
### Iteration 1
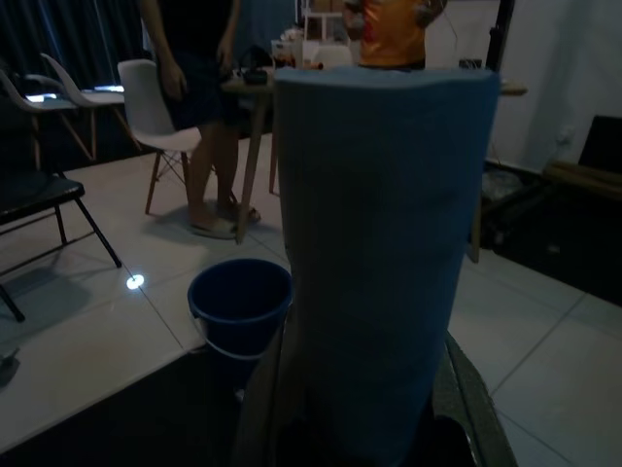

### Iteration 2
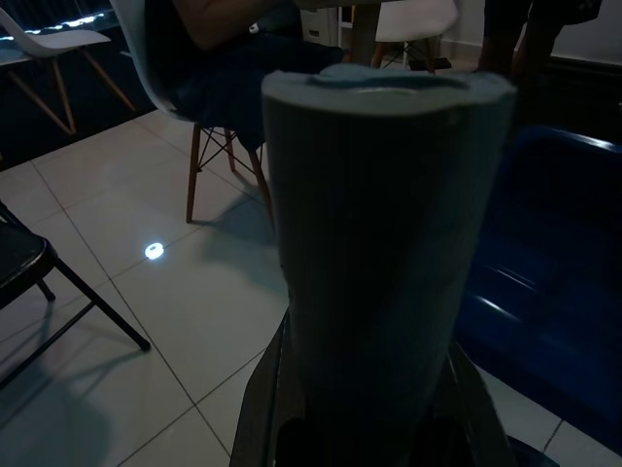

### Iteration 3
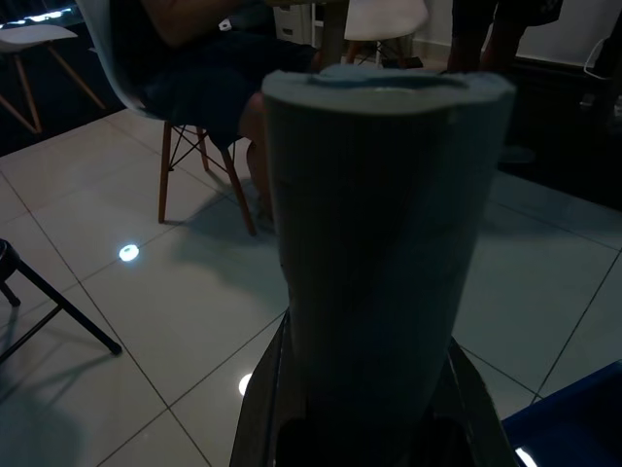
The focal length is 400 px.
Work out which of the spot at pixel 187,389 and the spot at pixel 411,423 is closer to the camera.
Looks like the spot at pixel 411,423.
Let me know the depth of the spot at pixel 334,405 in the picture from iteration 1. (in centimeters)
It's about 6.6 cm away.
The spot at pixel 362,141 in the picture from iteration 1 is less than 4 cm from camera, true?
No
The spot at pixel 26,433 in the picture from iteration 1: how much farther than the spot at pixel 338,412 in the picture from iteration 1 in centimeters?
Just about 93.3 cm.
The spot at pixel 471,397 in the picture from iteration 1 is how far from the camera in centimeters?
Approximately 7.0 cm.
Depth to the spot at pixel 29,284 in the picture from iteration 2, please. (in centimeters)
78.2 cm.
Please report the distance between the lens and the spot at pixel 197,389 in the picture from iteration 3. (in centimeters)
About 89.9 cm.
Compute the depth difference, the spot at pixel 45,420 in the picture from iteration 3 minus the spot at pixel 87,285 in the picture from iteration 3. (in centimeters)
-29.8 cm.
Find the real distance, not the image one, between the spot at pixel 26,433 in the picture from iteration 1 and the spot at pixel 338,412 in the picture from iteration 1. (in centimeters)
That's roughly 126.8 cm.
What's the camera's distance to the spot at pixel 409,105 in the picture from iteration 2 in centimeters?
Roughly 5.5 cm.
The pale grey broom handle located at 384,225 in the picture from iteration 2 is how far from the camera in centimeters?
It's 5.8 cm away.
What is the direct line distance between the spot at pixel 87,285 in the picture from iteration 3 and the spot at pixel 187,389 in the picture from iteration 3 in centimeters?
50.4 cm or so.
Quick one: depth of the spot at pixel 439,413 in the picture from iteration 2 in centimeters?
The depth is 6.7 cm.
